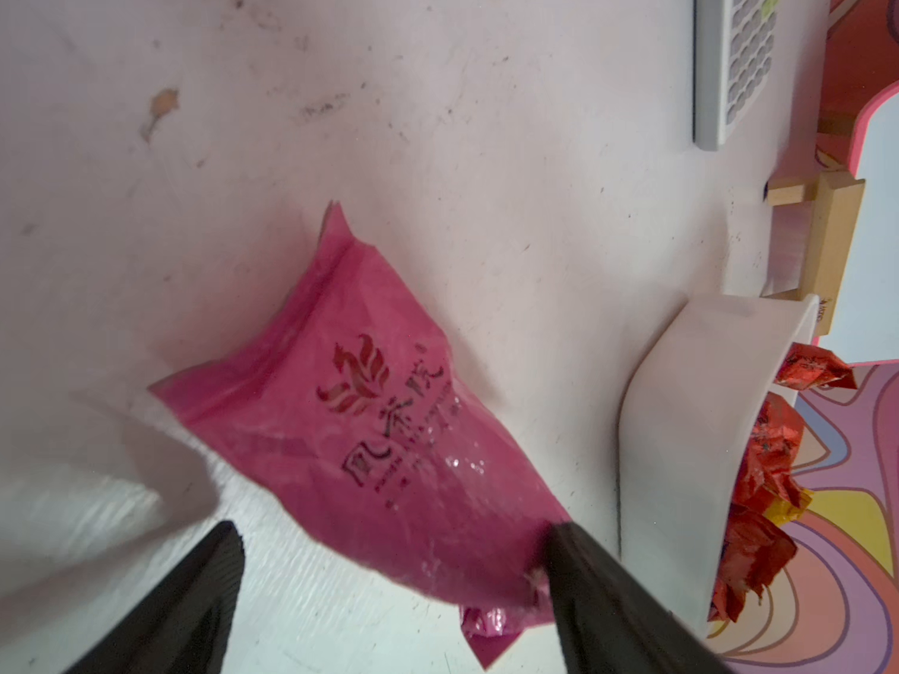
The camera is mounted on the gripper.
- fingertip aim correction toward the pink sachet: 0.01 m left; 0.03 m up.
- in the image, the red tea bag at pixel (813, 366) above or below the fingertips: Above.
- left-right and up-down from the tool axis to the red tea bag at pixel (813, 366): 0.27 m right; 0.05 m down.
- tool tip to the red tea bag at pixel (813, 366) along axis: 0.15 m.
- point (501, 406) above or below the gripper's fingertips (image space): Above.
